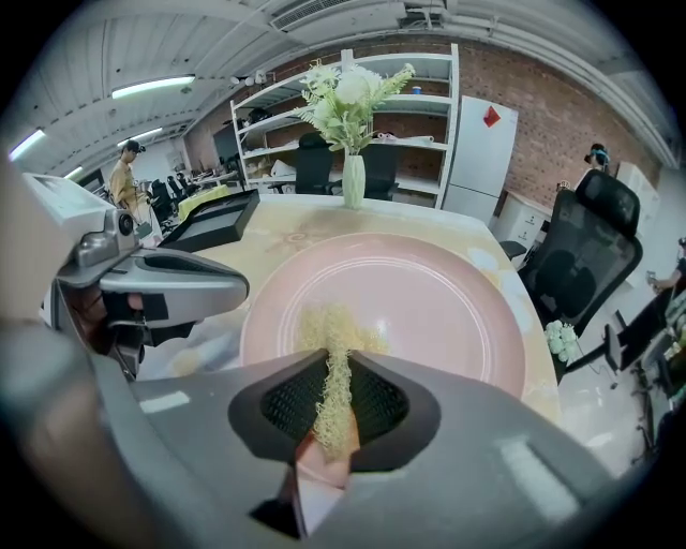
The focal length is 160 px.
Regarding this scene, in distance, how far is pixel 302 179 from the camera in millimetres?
1606

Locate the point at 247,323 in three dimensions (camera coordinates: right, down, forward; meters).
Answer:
(-0.076, 0.044, 0.119)

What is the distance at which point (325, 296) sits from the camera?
0.580 ft

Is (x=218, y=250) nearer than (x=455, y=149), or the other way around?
(x=218, y=250)

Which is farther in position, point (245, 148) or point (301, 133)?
point (245, 148)

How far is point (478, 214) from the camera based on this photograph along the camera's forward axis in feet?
4.184

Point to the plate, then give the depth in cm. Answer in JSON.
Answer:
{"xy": [417, 306], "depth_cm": 16.2}

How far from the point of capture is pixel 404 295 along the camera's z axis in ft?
0.571

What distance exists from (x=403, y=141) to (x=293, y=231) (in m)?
1.574

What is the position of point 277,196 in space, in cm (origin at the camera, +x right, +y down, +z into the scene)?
(-22.3, -26.3, 53.2)

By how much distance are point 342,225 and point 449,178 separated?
5.174 feet

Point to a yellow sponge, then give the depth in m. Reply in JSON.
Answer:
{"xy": [334, 369], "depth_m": 0.100}

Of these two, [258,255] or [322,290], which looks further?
[258,255]

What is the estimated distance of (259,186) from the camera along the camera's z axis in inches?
97.69

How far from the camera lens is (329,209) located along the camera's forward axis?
0.397 m

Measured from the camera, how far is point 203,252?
27.8cm

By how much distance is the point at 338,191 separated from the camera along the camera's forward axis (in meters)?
1.696

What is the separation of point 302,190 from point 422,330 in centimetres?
184.1

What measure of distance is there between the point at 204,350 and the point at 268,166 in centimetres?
294.6
